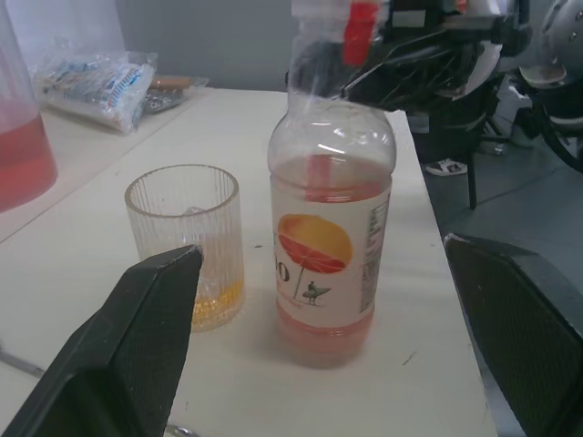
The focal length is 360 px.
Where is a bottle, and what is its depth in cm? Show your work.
Location: (332, 154)
Edge pixels: (271, 178), (389, 195)
Apparent span = √((389 − 271)² + (195 − 178)²) = 119 px
Actual span ≈ 5.8 cm
Depth = focal length × actual span / apparent span = 360 × 5.8 / 119 = 17.5 cm
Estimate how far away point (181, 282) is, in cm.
8.3
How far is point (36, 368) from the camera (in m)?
0.217
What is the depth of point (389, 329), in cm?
24.3
